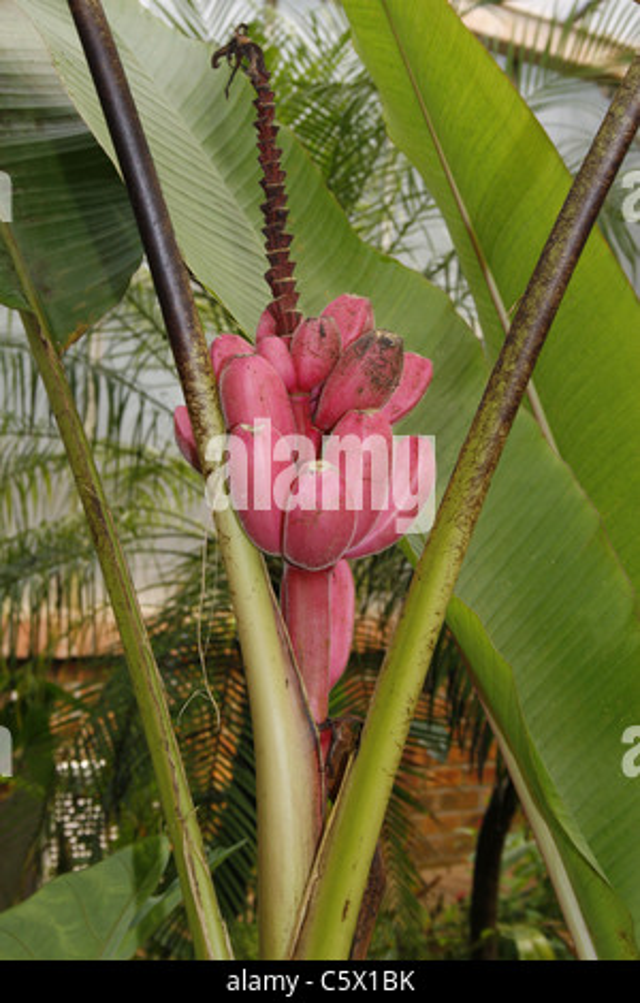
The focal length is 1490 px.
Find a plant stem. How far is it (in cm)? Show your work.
Position in the image: (137, 658)
Endpoints: (41, 319), (220, 952)
Size in the image = √((220 − 41)² + (952 − 319)²) = 658 px
True size ≈ 28.0 cm
Distance from the camera = focal length × true size / size in the image = 1490 × 28.0 / 658 = 63.4 cm
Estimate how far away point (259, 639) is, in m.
0.60
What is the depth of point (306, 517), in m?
0.60
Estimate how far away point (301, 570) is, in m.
0.63
